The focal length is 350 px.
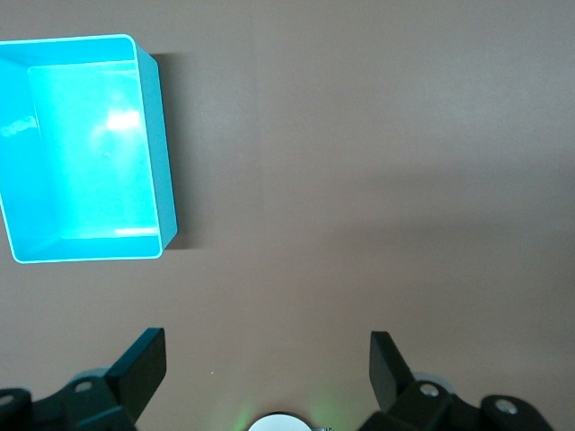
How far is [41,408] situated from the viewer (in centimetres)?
10.1

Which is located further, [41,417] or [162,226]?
[162,226]

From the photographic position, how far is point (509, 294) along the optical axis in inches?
25.40

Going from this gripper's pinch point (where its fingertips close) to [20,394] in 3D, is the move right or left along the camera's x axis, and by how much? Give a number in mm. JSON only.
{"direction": "left", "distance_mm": 67}

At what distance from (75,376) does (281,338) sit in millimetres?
429

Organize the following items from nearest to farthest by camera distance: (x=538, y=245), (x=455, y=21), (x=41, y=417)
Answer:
1. (x=41, y=417)
2. (x=455, y=21)
3. (x=538, y=245)

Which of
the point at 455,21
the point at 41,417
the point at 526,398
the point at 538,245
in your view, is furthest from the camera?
the point at 526,398

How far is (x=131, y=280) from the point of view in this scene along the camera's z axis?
0.652 meters

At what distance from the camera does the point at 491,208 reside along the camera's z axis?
0.609 meters

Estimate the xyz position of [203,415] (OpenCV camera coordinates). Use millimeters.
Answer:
(-180, 407, 718)

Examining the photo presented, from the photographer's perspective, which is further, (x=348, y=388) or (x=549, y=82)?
(x=348, y=388)

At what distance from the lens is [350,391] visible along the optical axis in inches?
27.46

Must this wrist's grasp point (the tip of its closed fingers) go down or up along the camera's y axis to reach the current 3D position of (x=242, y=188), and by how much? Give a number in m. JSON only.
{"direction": "up", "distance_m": 0.117}

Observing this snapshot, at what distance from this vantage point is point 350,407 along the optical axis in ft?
2.317

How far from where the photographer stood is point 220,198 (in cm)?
61.5

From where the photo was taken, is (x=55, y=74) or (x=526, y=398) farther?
(x=526, y=398)

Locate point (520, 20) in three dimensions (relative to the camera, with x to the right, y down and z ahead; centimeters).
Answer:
(36.1, -31.2, 54.1)

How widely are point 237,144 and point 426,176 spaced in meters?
0.328

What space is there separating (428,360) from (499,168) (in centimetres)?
38.5

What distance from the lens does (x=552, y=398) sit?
0.693 meters

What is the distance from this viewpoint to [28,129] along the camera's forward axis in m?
0.572

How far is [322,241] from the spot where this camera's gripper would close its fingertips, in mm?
470

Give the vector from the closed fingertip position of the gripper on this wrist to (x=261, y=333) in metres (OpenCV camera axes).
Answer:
(-0.045, 0.159, 0.508)

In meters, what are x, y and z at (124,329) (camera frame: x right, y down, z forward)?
(-0.324, 0.216, 0.676)

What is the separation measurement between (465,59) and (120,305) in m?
0.748

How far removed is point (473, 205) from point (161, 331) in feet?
1.960

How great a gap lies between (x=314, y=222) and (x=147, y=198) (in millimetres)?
298
